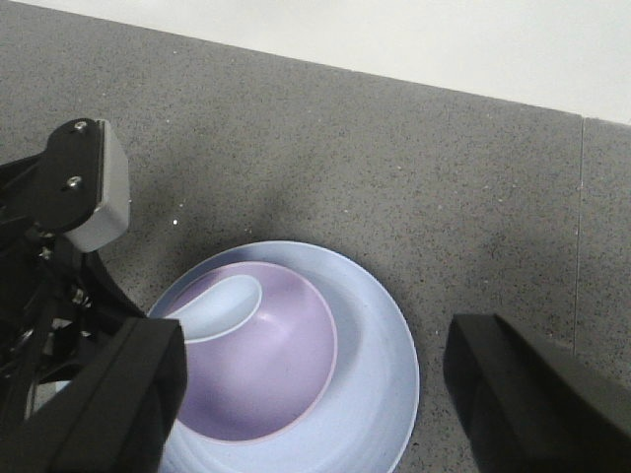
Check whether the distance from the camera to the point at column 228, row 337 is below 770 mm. Yes
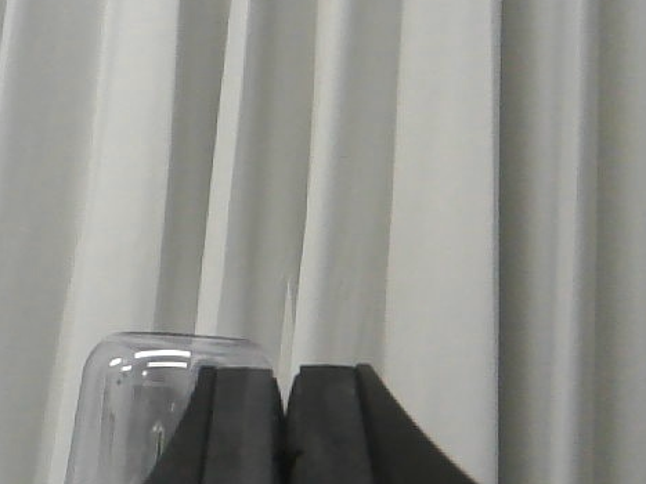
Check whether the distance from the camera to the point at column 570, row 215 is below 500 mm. No
